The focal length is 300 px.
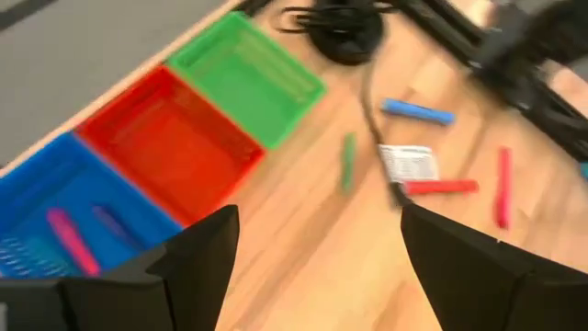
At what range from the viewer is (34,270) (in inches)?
10.35

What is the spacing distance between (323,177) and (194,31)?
25.9cm

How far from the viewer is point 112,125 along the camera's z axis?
312mm

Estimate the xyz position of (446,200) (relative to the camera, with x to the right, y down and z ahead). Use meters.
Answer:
(0.216, 0.047, 0.427)

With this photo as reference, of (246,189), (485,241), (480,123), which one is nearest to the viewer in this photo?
(485,241)

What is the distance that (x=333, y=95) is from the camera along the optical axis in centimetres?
43.0

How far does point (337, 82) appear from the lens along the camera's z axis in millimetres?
438

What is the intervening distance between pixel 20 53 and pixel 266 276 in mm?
1429

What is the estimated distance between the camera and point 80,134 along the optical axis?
0.922 ft

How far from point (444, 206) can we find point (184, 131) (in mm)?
367

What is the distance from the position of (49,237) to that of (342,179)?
32.8cm

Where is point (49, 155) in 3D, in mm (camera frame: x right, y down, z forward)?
(-227, -11, 270)

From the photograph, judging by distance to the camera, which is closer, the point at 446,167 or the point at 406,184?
the point at 406,184

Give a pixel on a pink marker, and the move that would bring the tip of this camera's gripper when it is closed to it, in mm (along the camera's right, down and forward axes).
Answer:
[72,241], offset (-233, 53, 182)

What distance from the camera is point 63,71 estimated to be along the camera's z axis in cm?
116.5

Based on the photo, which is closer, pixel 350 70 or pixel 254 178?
pixel 254 178

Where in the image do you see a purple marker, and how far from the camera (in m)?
(115, 224), 0.308 m

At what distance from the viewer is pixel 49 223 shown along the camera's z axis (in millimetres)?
296

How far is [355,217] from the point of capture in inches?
15.18
